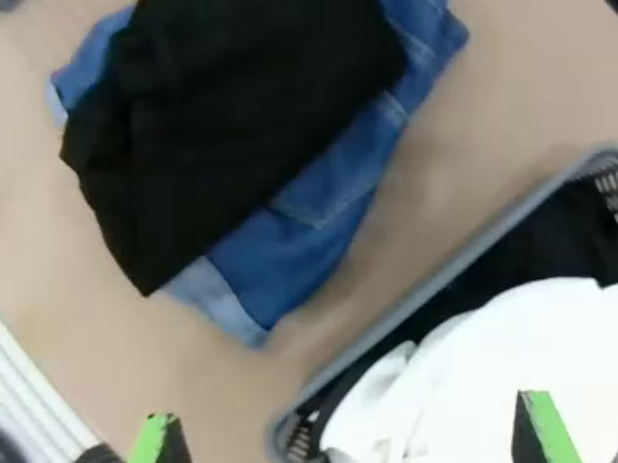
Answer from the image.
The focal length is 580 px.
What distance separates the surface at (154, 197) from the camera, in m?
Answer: Approx. 0.409 m
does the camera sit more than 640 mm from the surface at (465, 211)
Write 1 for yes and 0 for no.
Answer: 0
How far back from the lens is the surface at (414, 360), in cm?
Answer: Approx. 35.3 cm
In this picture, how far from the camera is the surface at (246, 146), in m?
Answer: Approx. 0.400 m
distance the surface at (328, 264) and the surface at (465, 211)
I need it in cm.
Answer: Approx. 11.9 cm
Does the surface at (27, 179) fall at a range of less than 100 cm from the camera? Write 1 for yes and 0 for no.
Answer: 1
